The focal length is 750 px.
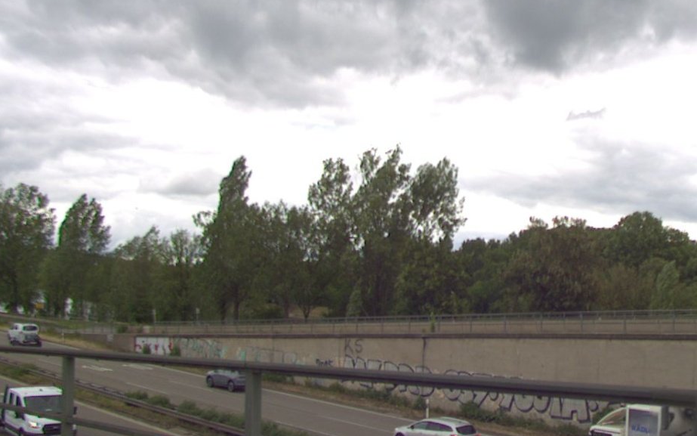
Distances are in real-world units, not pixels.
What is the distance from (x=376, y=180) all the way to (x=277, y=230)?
9.99 meters

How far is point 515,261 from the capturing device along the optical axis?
2054 inches

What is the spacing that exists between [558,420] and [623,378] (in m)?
4.47

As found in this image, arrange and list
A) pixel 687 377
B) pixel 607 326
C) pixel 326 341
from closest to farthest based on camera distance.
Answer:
pixel 687 377 < pixel 607 326 < pixel 326 341

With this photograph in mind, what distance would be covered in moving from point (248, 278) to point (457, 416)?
3217 cm

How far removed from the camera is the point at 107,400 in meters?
44.0

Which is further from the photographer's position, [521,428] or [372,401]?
[372,401]

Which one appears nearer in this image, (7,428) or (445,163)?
(7,428)

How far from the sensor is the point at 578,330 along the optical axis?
146ft

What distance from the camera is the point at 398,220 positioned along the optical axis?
226 feet

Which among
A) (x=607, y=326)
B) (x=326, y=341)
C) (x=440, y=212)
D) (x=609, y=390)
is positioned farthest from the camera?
(x=440, y=212)

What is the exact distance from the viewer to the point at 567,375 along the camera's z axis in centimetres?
3756

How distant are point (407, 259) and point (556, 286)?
15.8 metres

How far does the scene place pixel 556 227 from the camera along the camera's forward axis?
50.6 m

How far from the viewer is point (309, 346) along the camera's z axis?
54.2m

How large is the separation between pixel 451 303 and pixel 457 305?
43cm

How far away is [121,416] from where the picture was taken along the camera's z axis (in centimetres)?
4102

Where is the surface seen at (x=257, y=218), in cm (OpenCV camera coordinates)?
(-822, 11, 7190)

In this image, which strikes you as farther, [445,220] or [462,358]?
[445,220]

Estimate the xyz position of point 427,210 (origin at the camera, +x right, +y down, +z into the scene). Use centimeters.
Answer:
(761, -71, 7301)

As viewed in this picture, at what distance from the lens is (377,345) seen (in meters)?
48.6

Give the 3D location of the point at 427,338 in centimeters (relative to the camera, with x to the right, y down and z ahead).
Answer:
(474, 704, 4514)

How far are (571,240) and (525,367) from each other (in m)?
13.0
